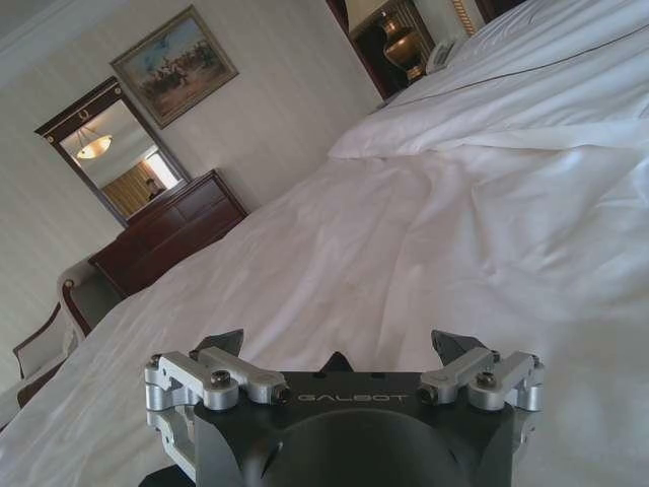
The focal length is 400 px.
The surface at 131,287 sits 3.07 m from the camera.
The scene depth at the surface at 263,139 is 3.48 m.
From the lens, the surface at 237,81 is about 3.34 m away.
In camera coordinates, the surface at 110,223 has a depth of 3.38 m.
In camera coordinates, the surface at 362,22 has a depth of 2.18 m.
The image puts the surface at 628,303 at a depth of 0.25 m.
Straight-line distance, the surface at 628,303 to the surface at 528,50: 0.61 m.
